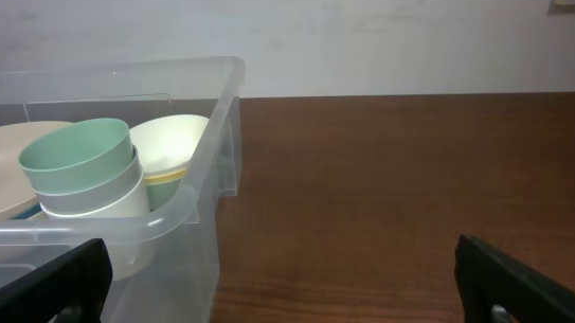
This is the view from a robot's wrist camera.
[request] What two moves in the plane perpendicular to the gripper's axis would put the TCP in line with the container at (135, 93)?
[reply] The in-plane displacement from the gripper axis to the container at (135, 93) amounts to 6.9 inches to the left and 2.5 inches down.
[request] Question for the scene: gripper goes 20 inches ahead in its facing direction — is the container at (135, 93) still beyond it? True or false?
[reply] False
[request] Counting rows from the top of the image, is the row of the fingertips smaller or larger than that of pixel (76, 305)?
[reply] The row number is smaller for the fingertips.
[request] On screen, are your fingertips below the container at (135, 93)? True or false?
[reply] True.
